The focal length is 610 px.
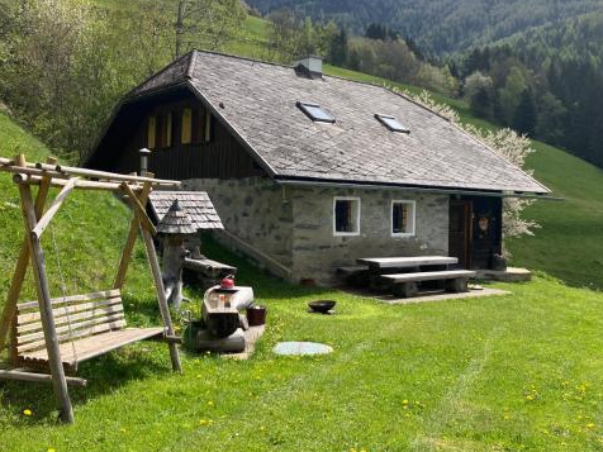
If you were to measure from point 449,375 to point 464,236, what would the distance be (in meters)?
12.1

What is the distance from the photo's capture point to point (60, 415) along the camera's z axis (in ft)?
20.0

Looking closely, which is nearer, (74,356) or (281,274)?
(74,356)

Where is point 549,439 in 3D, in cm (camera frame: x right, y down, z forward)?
(253, 218, 622)

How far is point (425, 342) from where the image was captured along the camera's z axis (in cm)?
982

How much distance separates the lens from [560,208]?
46564 mm

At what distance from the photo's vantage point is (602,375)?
343 inches

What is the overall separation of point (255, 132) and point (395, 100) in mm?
10104

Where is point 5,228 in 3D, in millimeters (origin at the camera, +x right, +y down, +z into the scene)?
(-4782, 31, 10306)

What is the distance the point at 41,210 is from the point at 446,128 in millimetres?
18257

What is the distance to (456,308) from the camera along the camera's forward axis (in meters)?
13.4

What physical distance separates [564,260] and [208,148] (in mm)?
27409

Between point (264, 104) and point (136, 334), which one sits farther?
point (264, 104)

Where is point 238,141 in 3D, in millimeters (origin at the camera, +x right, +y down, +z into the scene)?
(-1536, -2095, 15164)

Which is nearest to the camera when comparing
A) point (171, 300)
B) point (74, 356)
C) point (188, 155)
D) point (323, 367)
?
point (74, 356)

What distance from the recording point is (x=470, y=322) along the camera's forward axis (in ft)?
38.8

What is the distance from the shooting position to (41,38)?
29.1 m

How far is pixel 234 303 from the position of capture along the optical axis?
9.25 meters

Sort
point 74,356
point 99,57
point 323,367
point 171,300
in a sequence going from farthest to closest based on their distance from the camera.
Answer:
point 99,57
point 171,300
point 323,367
point 74,356

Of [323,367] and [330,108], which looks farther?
[330,108]

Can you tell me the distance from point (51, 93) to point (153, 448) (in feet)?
86.6

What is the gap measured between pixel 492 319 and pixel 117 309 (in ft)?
24.8

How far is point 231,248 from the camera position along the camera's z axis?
16.9 meters
